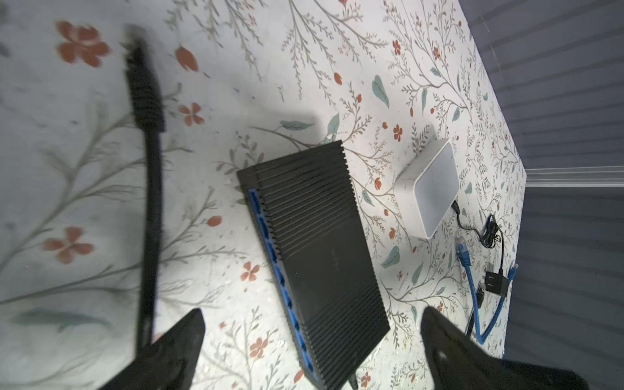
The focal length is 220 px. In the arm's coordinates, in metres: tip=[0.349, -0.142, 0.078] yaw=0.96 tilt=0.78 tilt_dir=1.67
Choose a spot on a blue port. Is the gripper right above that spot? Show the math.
Blue port: at (252, 191)
Going straight down, the gripper lands at: (253, 279)
Gap right in the image ≈ -0.008 m
Gap up in the image ≈ 0.053 m
Image right, in the arm's axes = (cos(yaw), sin(yaw)) = (cos(0.96), sin(0.96)) = (0.574, 0.819)
Image up, in the arm's axes = (-sin(yaw), cos(yaw)) = (-0.819, 0.574)
Move = gap right × image right + gap up × image up = -0.008 × (0.574, 0.819) + 0.053 × (-0.819, 0.574) = (-0.048, 0.024) m
Goal = tip + move = (0.349, -0.142) + (-0.048, 0.024) = (0.301, -0.118) m
Length of the move = √((-0.048)² + 0.024²) = 0.054 m
Lined up (within 0.02 m)? 0.054 ≥ 0.02, so no
